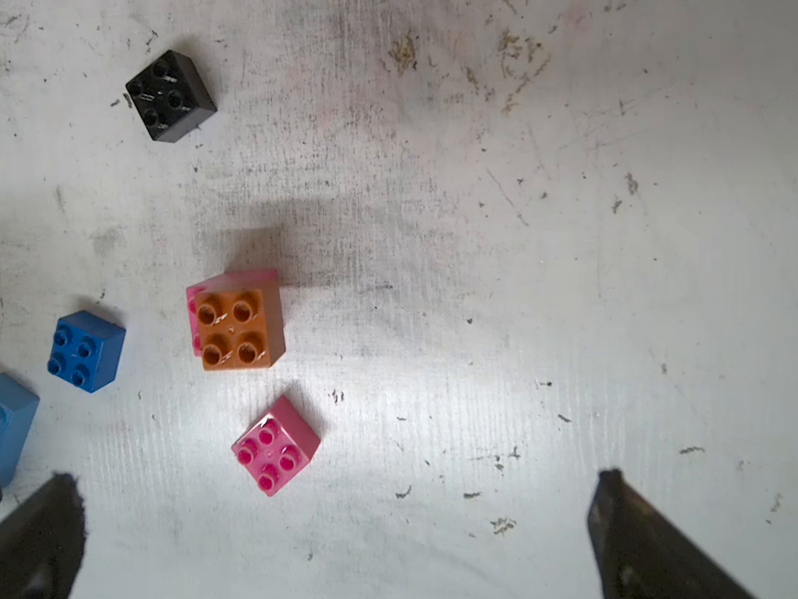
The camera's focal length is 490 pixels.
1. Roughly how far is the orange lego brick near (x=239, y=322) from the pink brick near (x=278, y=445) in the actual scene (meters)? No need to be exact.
0.08 meters.
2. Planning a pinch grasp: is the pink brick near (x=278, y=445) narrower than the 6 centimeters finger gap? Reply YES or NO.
YES.
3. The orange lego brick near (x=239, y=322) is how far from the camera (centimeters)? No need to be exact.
20 centimeters.
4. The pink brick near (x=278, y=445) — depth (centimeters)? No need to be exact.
25 centimeters.
